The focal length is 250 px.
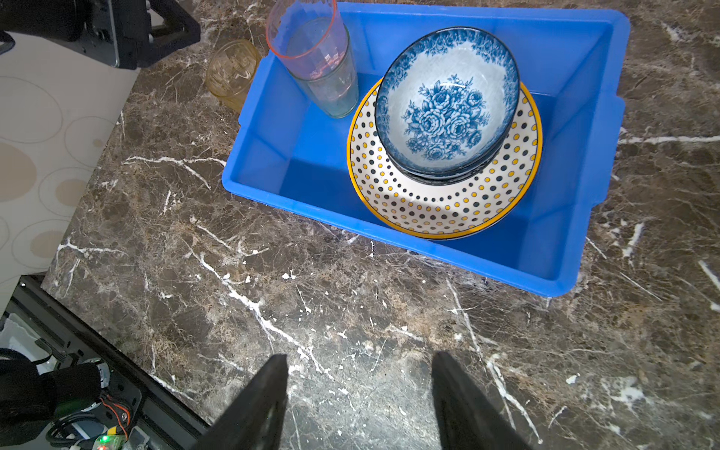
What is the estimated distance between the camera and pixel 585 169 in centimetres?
20.6

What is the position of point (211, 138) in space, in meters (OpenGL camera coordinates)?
(-0.266, 0.141, -0.449)

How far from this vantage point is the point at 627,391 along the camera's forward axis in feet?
0.808

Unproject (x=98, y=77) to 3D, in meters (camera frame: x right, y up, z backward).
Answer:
(-0.545, 0.283, -0.523)

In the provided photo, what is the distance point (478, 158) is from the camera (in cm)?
20.2

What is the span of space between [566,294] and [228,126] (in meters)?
0.540

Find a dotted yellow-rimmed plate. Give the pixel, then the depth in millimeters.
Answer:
(440, 210), 288 millimeters

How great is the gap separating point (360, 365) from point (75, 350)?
0.489 metres

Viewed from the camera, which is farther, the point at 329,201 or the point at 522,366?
the point at 329,201

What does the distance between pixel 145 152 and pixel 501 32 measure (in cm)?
60.8

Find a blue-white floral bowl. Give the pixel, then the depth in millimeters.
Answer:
(448,101), 256 millimeters

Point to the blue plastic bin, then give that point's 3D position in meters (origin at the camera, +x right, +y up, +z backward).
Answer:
(389, 241), at (0.027, -0.016, -0.236)

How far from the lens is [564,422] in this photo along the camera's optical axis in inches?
10.03

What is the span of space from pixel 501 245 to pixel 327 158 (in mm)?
255

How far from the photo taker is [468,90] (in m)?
0.244

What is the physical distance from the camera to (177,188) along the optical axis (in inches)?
17.67

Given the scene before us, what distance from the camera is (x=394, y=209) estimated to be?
29.5cm

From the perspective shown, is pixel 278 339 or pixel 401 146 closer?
pixel 401 146

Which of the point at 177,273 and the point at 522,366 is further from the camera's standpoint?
the point at 177,273

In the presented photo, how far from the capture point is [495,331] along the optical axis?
0.285 metres
